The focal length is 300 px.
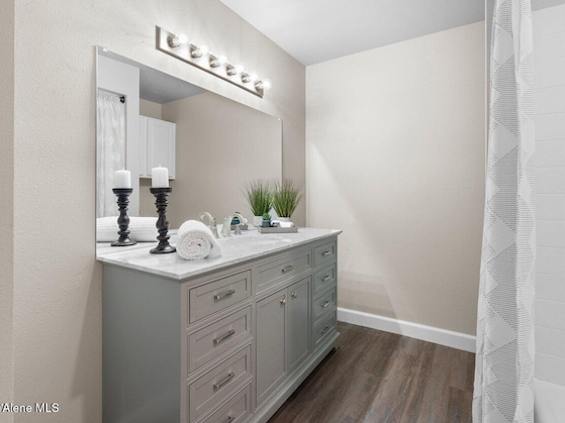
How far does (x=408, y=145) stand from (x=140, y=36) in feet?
6.83

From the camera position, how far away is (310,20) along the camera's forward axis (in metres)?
2.30

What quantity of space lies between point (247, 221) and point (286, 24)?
61.6 inches

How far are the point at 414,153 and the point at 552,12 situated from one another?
1.13m

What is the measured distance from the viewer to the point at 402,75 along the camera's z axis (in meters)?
2.57

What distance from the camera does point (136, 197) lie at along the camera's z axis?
1553 mm

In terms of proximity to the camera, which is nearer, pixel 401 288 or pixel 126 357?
pixel 126 357

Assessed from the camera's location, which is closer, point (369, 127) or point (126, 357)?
point (126, 357)

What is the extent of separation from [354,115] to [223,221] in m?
1.59

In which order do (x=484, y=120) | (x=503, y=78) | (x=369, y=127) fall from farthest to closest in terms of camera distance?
1. (x=369, y=127)
2. (x=484, y=120)
3. (x=503, y=78)

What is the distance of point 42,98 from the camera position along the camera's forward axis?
1.20 meters

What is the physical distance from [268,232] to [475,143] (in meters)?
1.70

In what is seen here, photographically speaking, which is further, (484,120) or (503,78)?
(484,120)

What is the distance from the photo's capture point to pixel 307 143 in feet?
10.1

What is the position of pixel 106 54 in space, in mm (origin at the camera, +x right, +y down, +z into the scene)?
(-814, -729, 1392)

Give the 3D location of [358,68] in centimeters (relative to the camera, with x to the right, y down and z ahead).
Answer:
(69, -131, 277)

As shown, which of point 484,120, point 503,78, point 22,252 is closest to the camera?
point 503,78

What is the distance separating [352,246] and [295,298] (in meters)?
1.18

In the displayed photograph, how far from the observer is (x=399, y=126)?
258cm

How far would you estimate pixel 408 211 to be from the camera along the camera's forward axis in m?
2.58

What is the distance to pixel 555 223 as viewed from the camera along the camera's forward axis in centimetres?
162

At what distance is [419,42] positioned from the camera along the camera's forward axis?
2.50m

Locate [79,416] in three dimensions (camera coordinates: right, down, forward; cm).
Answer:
(-90, 91, 133)
